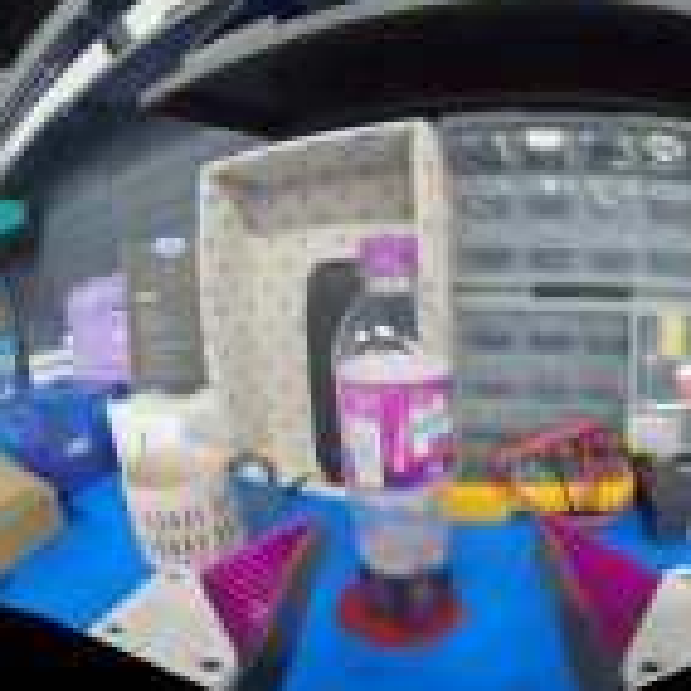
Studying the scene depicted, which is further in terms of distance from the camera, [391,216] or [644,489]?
[391,216]

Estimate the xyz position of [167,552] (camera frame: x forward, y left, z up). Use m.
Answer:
(0.276, 0.143, -0.153)

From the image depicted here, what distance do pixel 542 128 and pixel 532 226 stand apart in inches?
3.95

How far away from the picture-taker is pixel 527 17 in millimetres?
240

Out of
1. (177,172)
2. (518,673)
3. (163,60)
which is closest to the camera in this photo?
(518,673)

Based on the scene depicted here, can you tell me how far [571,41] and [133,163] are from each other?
0.918m

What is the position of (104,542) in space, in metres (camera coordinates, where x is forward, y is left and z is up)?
(0.338, 0.252, -0.189)

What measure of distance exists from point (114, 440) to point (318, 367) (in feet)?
1.079

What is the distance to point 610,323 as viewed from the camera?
1.160ft

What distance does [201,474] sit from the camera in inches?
13.83

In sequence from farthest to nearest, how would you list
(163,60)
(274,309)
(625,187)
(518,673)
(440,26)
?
(163,60), (274,309), (625,187), (440,26), (518,673)

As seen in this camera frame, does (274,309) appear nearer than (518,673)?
No

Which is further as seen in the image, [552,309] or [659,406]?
[552,309]

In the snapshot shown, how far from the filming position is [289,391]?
1.659ft

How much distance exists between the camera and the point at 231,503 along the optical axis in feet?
1.034

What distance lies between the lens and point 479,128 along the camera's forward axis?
0.366m

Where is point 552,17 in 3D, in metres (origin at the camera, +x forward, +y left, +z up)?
(0.230, -0.147, 0.266)

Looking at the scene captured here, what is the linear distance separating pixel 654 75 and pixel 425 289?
35.5cm

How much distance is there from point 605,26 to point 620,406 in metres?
0.367

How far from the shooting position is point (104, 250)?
3.085ft

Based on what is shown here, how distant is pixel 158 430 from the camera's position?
1.418 ft

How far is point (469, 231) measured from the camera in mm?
395

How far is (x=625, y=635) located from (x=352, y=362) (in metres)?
0.161
